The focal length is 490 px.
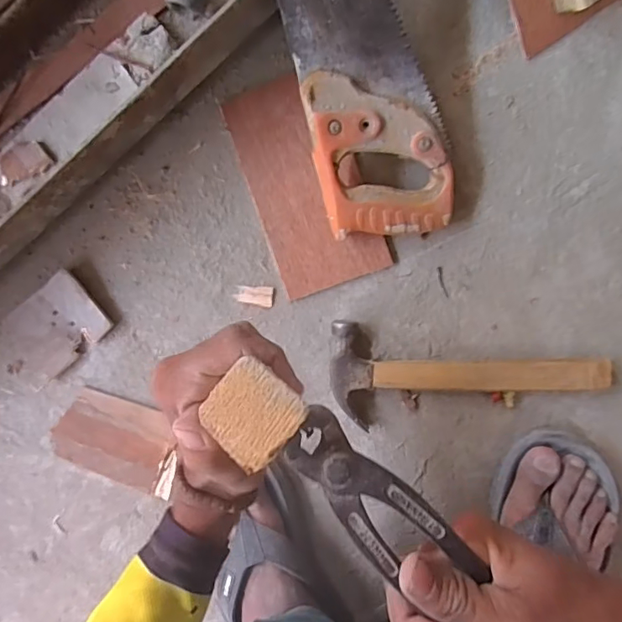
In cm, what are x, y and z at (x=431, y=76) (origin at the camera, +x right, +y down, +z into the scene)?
(10.9, -21.3, 45.3)

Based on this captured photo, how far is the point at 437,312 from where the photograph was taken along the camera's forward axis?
0.465m

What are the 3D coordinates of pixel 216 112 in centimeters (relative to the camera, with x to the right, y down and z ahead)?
(-8.9, -18.6, 46.6)

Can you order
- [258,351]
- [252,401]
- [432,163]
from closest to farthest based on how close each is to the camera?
[252,401] < [258,351] < [432,163]

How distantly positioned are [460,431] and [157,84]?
40.7cm

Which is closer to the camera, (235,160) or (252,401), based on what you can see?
(252,401)

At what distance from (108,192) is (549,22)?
424 mm

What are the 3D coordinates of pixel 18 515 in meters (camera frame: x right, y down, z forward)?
(-0.304, 0.213, 0.505)

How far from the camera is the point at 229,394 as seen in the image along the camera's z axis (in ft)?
0.689

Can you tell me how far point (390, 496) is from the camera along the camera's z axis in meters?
0.219

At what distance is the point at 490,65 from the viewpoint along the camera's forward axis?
445 millimetres

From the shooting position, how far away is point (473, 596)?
0.717 ft

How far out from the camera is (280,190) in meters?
0.463

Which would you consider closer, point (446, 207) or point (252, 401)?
point (252, 401)

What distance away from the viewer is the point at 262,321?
1.560 ft

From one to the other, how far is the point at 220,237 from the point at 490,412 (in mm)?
305

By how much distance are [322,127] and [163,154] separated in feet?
0.542

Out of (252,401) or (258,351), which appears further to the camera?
(258,351)

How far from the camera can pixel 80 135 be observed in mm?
419

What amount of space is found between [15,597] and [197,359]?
0.453m

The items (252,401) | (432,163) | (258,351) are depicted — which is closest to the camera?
(252,401)

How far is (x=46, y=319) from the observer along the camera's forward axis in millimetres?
487

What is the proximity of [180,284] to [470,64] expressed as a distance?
1.100 feet
